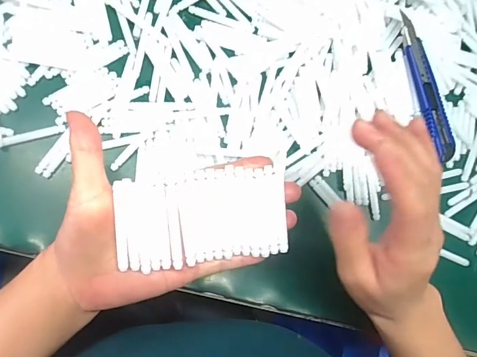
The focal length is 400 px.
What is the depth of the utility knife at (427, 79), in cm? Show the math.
Edges: (400, 11), (449, 160)
True size across the view ≈ 14.6 cm
Apparent size = √((449 − 400)² + (160 − 11)²) = 157 px
Depth = focal length × true size / apparent size = 400 × 14.6 / 157 = 37.2 cm
